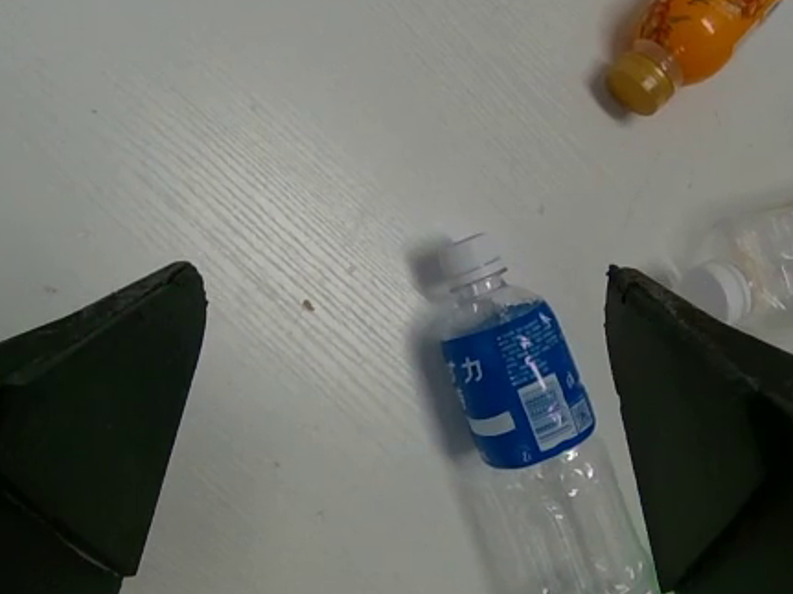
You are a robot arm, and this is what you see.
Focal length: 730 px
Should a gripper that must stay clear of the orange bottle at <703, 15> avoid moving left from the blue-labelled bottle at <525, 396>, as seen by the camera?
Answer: no
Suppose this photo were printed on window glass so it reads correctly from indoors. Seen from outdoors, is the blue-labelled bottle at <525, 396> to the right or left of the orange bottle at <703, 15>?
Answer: right
